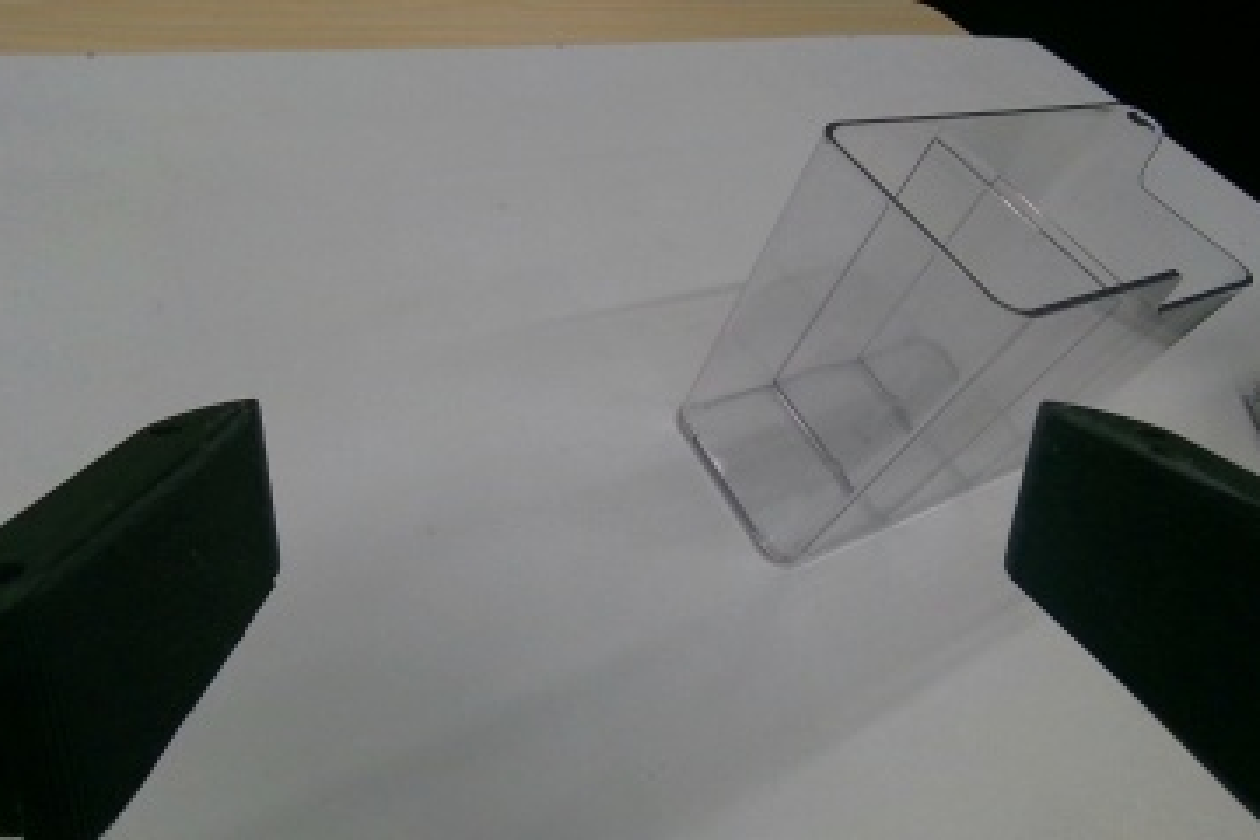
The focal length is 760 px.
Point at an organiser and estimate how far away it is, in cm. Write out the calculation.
Location: (1009, 229)
Endpoints: (695, 445), (1164, 139)
Span in the image = √((1164 - 695)² + (445 - 139)²) = 560 px
Physical span ≈ 16.2 cm
Depth = focal length · physical span / span in the image = 760 · 16.2 / 560 = 22.0 cm
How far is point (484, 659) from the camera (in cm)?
17.8
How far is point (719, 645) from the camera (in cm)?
19.5
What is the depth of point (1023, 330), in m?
0.141
